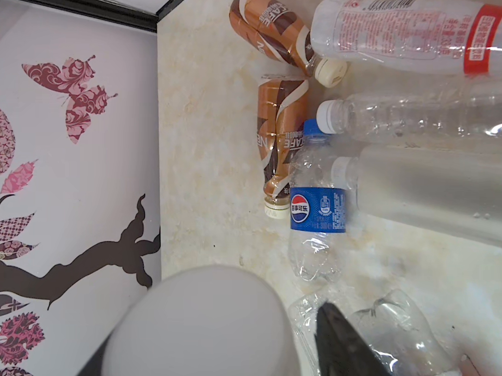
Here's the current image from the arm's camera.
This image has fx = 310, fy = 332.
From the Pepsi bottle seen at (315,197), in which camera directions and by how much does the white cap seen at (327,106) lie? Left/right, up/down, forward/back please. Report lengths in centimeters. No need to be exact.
right by 1 centimetre, up by 9 centimetres and forward by 0 centimetres
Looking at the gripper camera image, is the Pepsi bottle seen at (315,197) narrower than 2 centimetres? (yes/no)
no
